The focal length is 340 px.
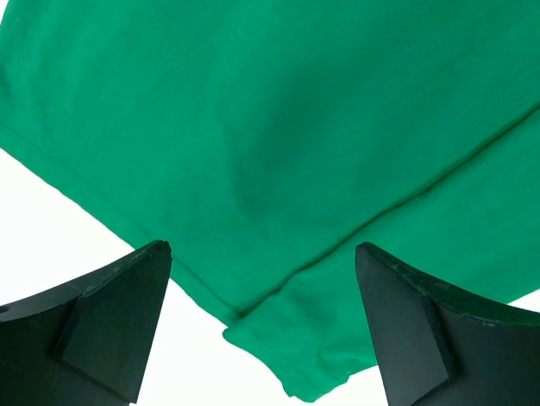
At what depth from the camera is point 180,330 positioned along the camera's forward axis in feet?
0.952

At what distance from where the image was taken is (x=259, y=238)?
0.747 ft

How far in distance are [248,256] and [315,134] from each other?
0.098 metres

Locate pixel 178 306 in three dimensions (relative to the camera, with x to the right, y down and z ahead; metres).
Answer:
(-0.076, 0.085, 0.279)

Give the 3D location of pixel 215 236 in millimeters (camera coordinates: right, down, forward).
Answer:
(-38, 23, 236)

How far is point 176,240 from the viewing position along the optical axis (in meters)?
0.246

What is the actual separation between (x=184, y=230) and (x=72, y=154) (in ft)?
0.306

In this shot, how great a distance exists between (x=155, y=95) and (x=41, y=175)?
117mm

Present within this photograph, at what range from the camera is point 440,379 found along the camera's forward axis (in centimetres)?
7.2

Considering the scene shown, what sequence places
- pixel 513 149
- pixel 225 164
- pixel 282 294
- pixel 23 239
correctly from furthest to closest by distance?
pixel 23 239 > pixel 282 294 > pixel 225 164 > pixel 513 149

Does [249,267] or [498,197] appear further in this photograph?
[249,267]

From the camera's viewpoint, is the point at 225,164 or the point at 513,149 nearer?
the point at 513,149

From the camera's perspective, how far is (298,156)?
19.9 centimetres

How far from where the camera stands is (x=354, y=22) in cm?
16.4

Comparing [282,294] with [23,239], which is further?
[23,239]

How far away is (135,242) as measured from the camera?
0.255m

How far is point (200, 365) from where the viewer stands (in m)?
0.304

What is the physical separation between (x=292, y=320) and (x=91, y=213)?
16.7 centimetres

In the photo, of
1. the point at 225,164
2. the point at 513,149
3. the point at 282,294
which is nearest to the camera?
the point at 513,149

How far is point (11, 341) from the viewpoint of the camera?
61mm

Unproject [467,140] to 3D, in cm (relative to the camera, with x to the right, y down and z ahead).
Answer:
(10.4, -3.3, 17.4)

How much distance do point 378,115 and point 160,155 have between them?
135mm
